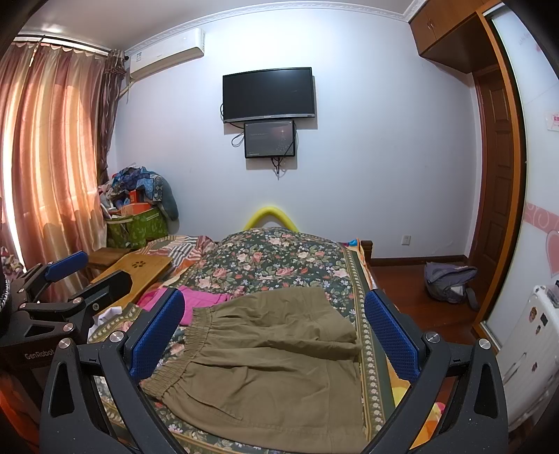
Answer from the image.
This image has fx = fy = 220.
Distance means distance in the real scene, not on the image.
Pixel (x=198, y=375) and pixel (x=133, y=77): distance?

2.61 m

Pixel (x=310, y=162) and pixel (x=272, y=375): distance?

1.57 m

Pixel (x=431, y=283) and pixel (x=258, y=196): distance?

1.53 m

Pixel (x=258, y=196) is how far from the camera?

1.78 m

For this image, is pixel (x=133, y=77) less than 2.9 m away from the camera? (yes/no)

Yes

